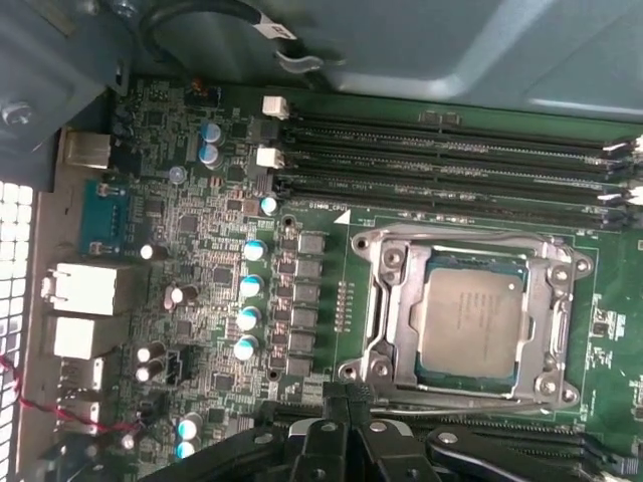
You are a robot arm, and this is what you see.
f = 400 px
Q1. how far away is the cpu from the camera in this shot
In cm, please.
A1. 16.4

Q2. Please work out how wide the cpu is. In cm, please.
A2. 4.6

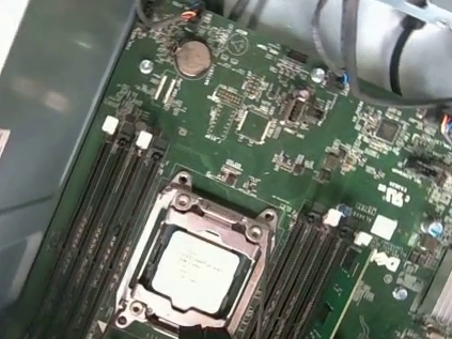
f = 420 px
Q3. how far away is the socket from the camera in this shot
In cm, please.
A3. 25.2

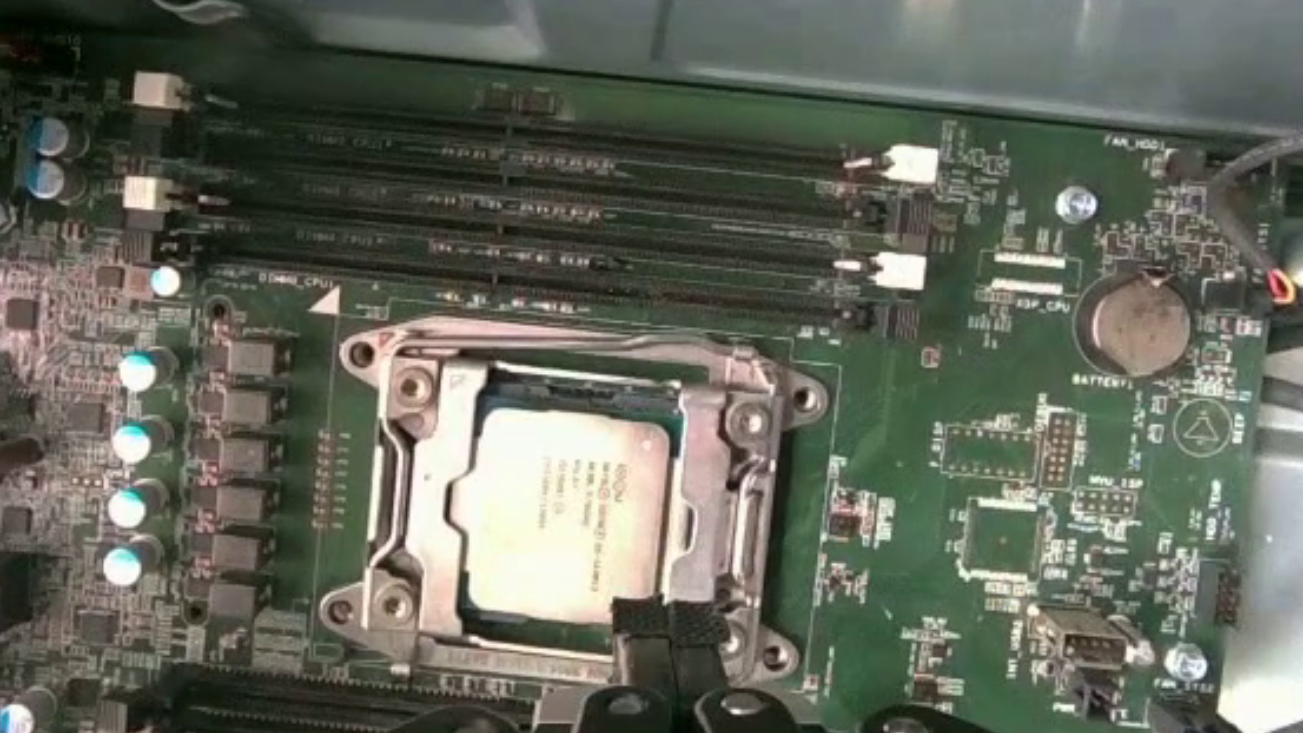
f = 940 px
Q4. how far away is the round coin battery from the camera in this shot
In cm, please.
A4. 19.2

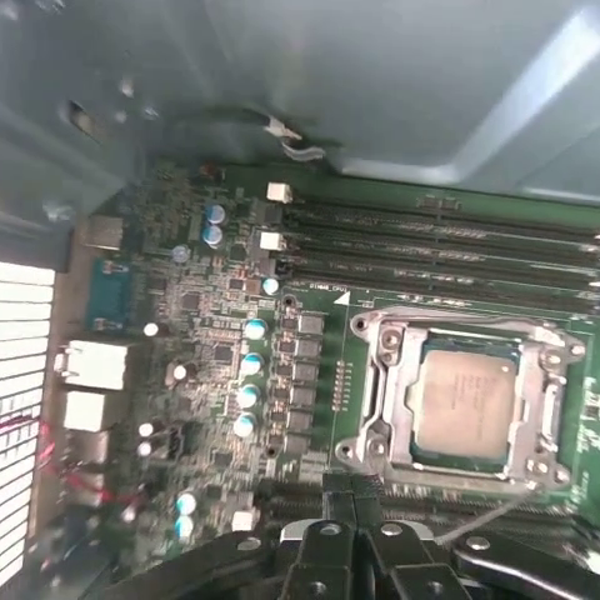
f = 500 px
Q5. how far away is the cpu from the camera in this shot
In cm, please.
A5. 21.1

